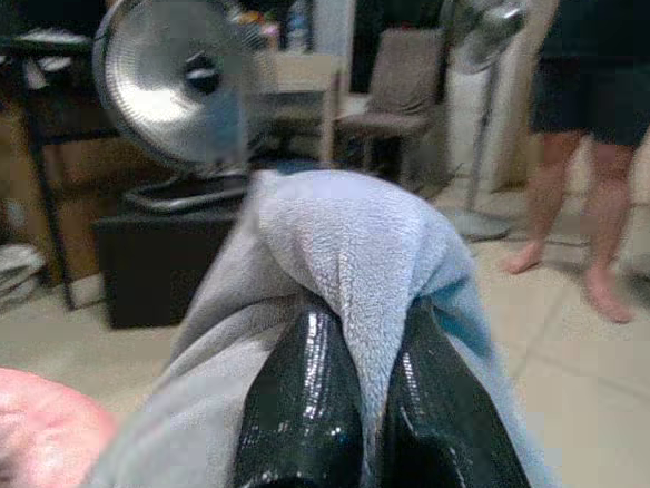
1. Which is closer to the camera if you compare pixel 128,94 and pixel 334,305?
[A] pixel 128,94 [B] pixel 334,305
[B]
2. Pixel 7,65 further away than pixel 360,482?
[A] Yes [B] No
[A]
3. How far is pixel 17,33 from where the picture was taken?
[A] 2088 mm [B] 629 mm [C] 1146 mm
[C]
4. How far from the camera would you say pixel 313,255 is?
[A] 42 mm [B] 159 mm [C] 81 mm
[C]
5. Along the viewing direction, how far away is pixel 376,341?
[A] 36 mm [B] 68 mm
[B]
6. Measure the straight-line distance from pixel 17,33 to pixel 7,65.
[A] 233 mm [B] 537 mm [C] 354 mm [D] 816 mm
[A]
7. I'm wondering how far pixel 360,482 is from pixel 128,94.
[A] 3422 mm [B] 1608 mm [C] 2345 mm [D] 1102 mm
[D]
